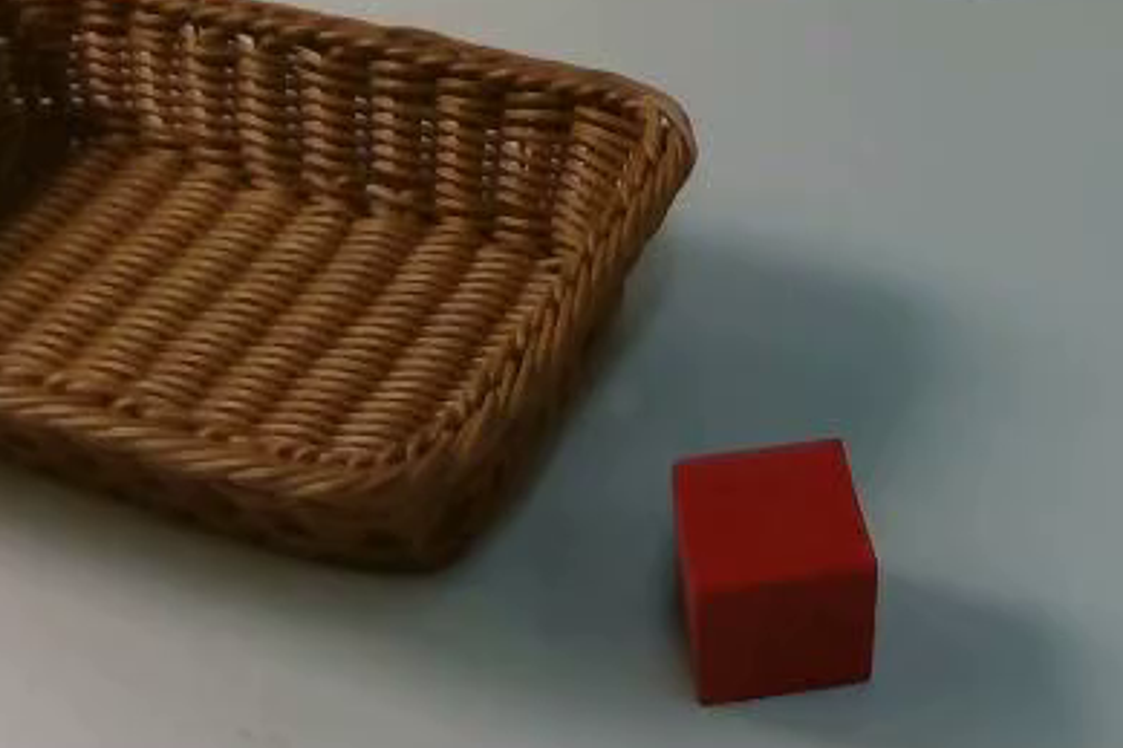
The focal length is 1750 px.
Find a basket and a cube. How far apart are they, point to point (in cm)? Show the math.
Basket: at (241, 255), depth: about 62.1 cm
Cube: at (775, 567), depth: about 45.7 cm
Gap across the image: about 21.7 cm
Depth gap = 62.1 - 45.7 = 16.4 cm
Straight-line distance = sqrt(gap across the image^2 + depth gap^2) = sqrt(21.7^2 + 16.4^2) = 27.2 cm
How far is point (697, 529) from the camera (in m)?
0.466
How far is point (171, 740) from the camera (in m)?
0.485
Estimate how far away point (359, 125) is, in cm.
61.9
